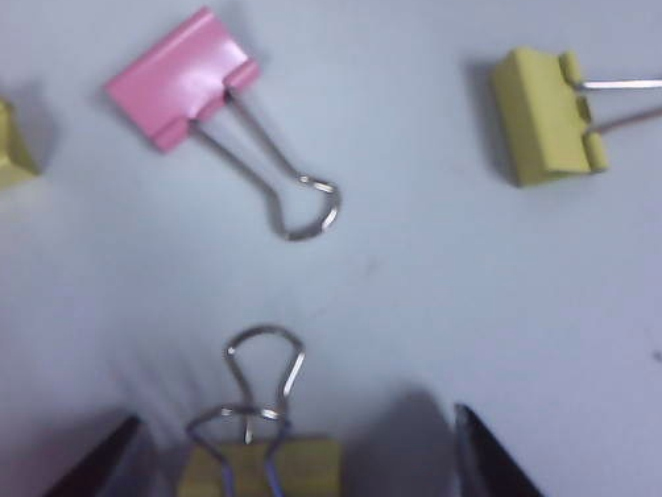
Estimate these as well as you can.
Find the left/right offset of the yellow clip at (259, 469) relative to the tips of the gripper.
0.3 in left
